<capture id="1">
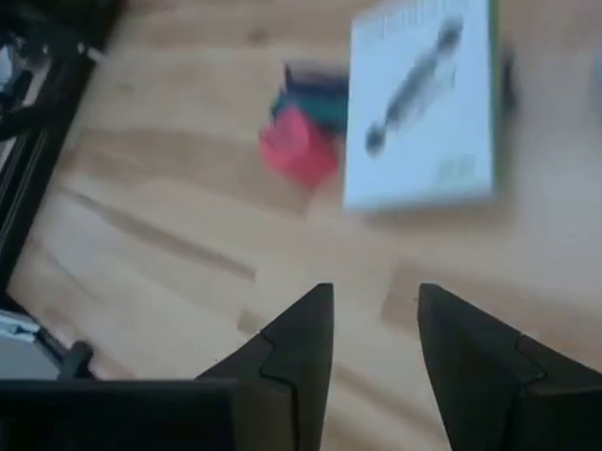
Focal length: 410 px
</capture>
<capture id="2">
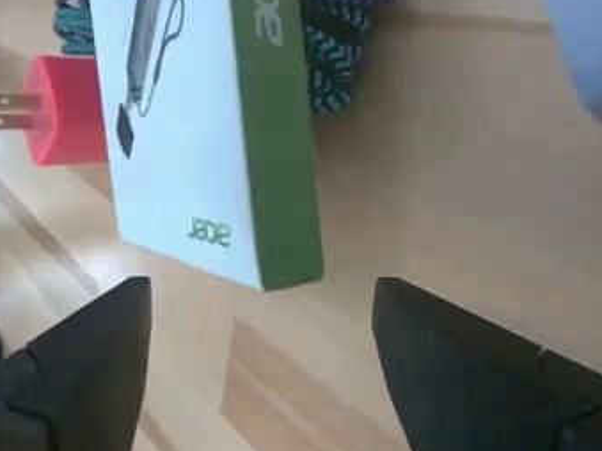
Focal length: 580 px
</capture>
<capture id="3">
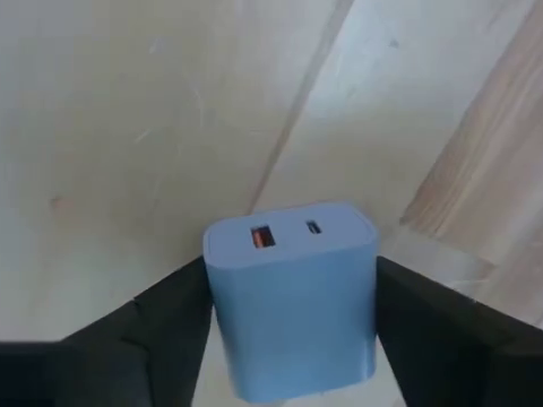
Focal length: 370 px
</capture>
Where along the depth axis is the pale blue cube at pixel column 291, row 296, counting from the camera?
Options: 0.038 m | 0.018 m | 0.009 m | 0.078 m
0.078 m

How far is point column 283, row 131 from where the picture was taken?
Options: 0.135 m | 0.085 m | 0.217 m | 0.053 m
0.085 m

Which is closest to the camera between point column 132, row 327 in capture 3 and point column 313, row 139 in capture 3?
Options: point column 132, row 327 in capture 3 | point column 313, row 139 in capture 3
point column 132, row 327 in capture 3

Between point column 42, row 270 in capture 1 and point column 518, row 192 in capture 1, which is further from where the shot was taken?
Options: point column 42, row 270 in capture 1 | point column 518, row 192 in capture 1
point column 42, row 270 in capture 1

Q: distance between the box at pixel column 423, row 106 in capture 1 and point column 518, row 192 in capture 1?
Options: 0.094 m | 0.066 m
0.066 m

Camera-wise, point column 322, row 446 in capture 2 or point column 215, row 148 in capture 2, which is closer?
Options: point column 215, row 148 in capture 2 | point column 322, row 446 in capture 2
point column 215, row 148 in capture 2

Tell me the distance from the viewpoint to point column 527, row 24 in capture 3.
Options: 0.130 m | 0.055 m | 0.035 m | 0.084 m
0.084 m

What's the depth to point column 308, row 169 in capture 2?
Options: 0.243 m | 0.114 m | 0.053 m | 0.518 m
0.114 m

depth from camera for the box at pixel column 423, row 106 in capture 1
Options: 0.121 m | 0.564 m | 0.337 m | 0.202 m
0.202 m

